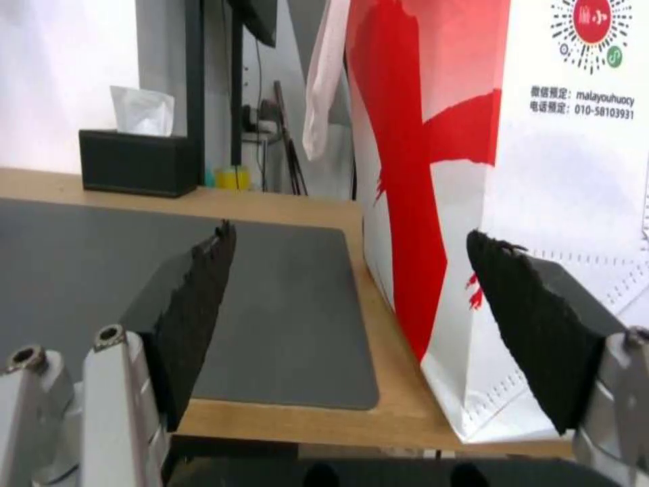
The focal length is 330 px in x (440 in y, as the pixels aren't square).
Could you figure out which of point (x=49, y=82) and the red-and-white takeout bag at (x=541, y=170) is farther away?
point (x=49, y=82)
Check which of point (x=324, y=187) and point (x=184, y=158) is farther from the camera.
point (x=324, y=187)
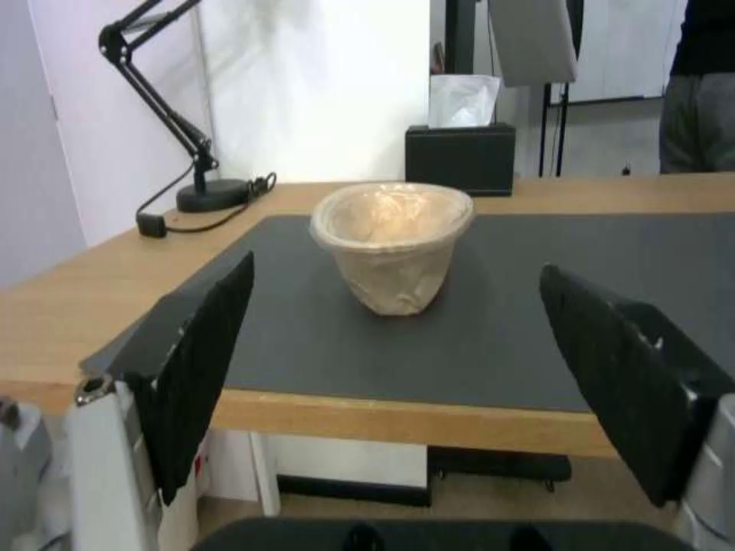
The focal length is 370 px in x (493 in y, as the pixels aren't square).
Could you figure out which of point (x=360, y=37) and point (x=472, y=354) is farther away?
point (x=360, y=37)
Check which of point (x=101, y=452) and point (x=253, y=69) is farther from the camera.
point (x=253, y=69)
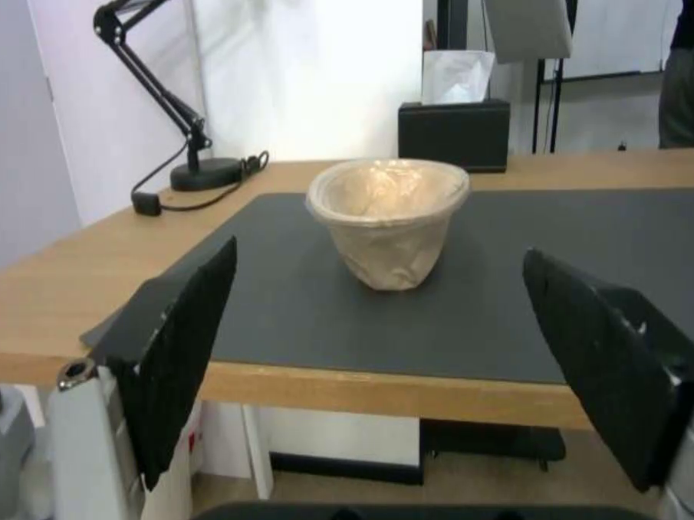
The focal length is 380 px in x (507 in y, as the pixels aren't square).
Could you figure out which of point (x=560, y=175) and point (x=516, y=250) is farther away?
point (x=560, y=175)
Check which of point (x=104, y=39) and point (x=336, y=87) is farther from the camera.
point (x=336, y=87)
